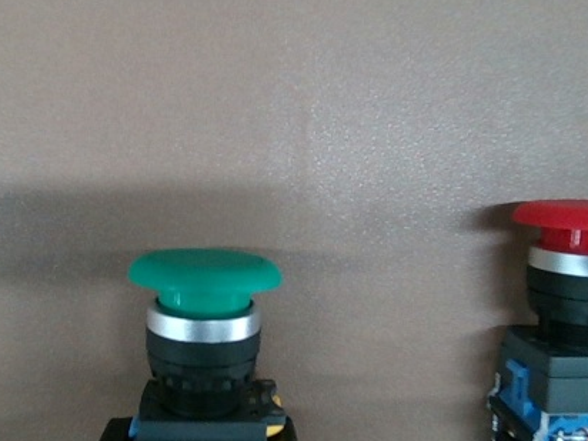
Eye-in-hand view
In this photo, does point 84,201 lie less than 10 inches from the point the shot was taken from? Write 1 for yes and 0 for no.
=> 1
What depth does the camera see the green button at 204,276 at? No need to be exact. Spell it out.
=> five inches
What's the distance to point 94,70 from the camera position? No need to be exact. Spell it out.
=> six inches
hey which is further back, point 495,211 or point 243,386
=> point 495,211
